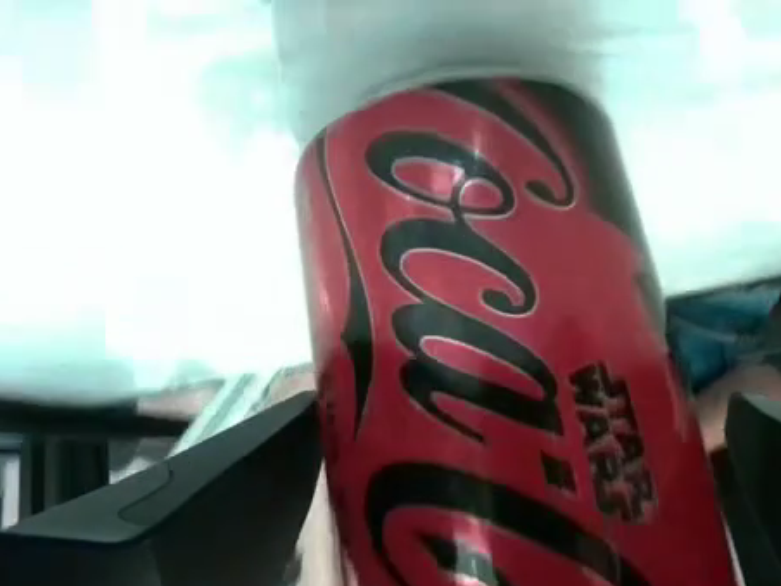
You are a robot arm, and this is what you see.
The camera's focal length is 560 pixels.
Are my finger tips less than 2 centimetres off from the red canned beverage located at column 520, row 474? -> no
